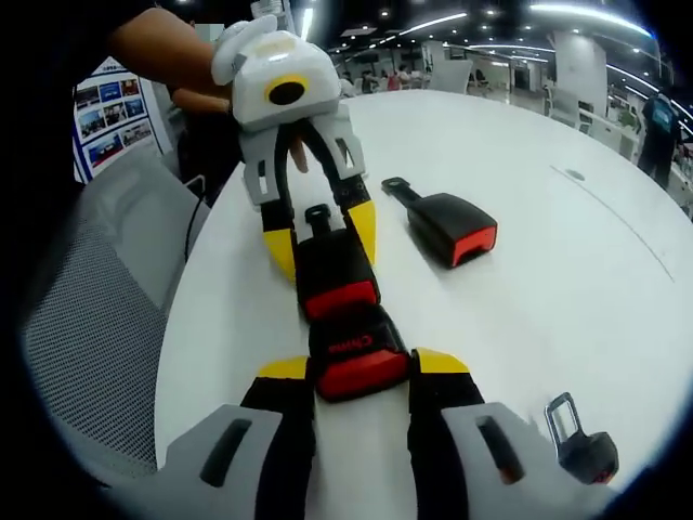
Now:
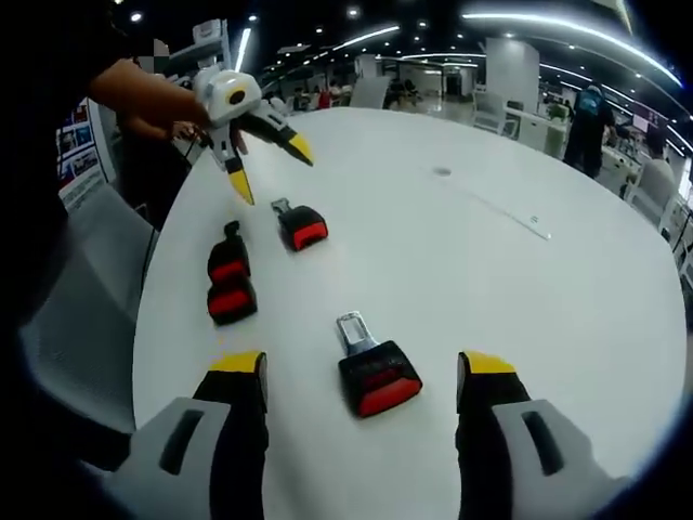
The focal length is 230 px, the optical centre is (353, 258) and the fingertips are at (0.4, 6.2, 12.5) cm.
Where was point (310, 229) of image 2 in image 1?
[480, 235]
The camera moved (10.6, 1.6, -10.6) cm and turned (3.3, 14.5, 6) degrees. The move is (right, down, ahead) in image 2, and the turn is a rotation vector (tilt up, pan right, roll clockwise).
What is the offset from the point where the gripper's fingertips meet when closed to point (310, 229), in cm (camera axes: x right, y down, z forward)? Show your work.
Same point in image 1: (480, 235)
Lens distortion: too large to triangulate
Depth by eye ≈ 27.6 cm
Right of the camera ≈ -5.3 cm
Down from the camera ≈ -3.6 cm
Offset = (right, down, depth) - fingertips = (-5.3, -3.6, 27.6) - (0.4, 6.2, 12.5) = (-5.7, -9.8, 15.1) cm
Between the fingers? no
